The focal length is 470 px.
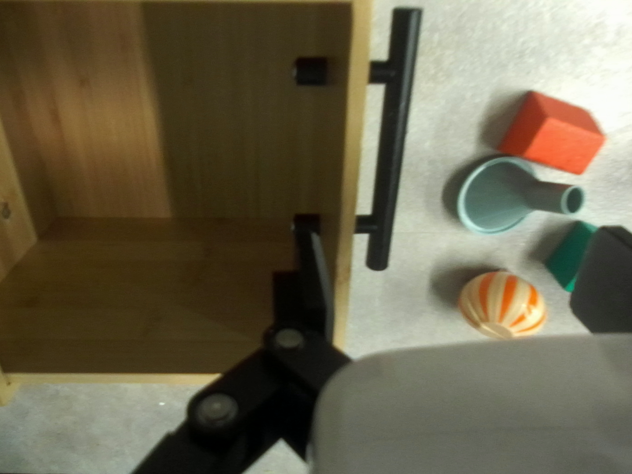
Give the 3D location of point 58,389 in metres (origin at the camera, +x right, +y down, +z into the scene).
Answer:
(-0.231, 0.137, 0.406)

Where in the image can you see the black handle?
(391, 157)

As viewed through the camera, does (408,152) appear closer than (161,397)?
Yes

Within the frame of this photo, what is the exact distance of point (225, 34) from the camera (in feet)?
0.81

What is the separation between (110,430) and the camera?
17.19 inches

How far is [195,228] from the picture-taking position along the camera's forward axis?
28.8cm

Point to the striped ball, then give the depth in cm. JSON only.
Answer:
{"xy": [503, 304], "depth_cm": 32.0}

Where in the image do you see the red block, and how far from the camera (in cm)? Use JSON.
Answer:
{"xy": [554, 136], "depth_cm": 27.6}

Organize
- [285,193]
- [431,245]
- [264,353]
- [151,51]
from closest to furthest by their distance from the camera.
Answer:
1. [264,353]
2. [151,51]
3. [285,193]
4. [431,245]

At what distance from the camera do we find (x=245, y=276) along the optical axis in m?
0.25

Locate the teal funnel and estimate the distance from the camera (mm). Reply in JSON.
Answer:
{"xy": [492, 197], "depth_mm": 315}

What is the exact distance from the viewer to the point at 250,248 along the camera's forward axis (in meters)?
0.27

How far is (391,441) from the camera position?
7.0 cm

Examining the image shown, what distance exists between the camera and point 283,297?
0.13 m

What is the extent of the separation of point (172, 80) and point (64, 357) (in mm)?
154

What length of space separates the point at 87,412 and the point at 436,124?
0.39 meters

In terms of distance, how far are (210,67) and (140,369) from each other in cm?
16.1

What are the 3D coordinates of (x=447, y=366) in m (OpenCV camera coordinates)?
(0.022, 0.022, 0.081)

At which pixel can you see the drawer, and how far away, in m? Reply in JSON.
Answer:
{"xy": [123, 299], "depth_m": 0.229}

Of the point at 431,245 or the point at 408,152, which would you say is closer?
the point at 408,152

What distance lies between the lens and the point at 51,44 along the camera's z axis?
0.24m

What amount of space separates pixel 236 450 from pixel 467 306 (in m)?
0.27
